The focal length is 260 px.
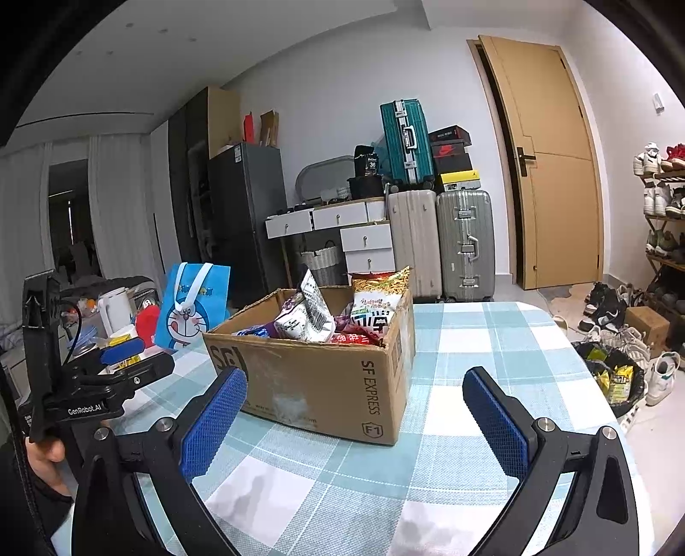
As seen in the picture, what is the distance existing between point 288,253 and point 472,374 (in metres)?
2.111

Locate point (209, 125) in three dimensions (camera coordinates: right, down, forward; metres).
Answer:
(-1.383, -1.606, 1.811)

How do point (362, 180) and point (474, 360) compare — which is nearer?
point (474, 360)

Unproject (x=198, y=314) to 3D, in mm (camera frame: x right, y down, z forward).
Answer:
(-399, 48, 584)

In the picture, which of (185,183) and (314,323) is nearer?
(314,323)

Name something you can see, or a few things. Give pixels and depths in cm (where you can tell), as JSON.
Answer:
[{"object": "white-grey bag", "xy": [306, 314], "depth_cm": 23.2}, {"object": "red packet", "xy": [353, 338]}, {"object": "noodle-print bag", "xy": [378, 300], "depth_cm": 25.3}]

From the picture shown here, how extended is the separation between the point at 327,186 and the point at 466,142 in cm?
118.1

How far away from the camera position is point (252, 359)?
213 mm

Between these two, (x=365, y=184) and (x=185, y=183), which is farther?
(x=185, y=183)

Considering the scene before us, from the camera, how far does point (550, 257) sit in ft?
5.406

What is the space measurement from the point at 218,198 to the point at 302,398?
7.467 ft

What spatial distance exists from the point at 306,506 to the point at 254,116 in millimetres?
2953

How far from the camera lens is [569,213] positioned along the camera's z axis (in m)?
1.503

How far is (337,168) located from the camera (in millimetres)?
2014

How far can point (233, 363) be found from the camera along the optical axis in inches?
8.95

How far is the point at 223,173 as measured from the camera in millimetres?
1845

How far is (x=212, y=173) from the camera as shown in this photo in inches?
74.47

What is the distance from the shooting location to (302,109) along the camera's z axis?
1.942 metres
